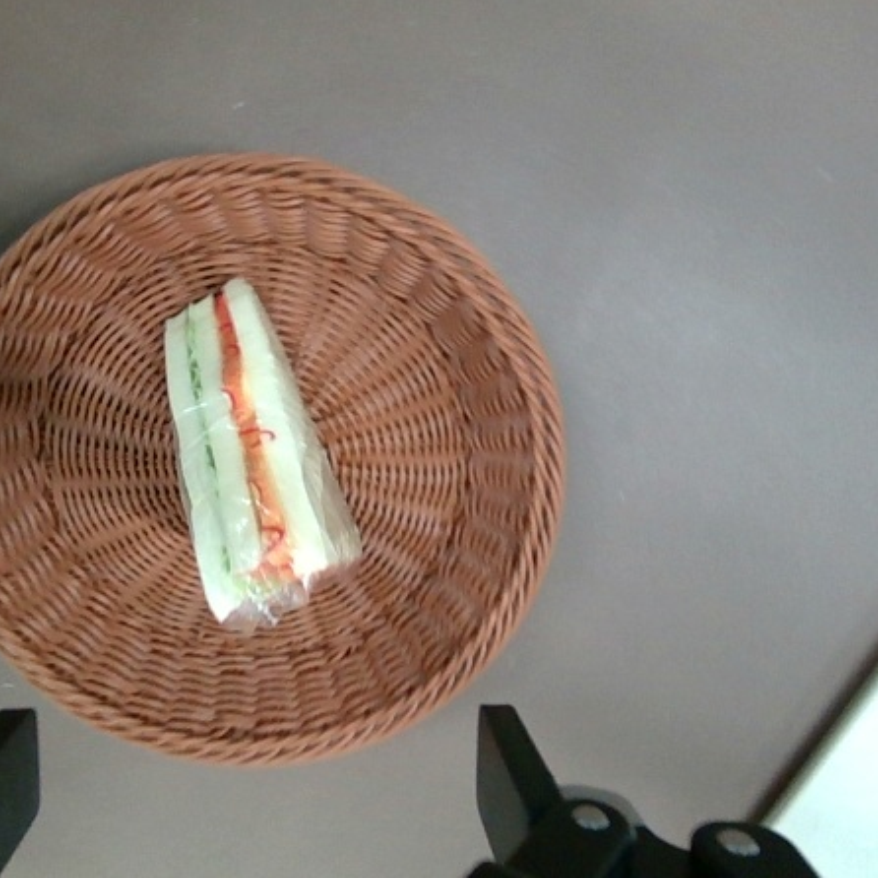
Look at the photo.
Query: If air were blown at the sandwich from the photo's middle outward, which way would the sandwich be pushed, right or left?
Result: left
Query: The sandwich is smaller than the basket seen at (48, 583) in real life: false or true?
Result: true
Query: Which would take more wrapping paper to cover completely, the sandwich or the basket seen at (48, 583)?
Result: the basket
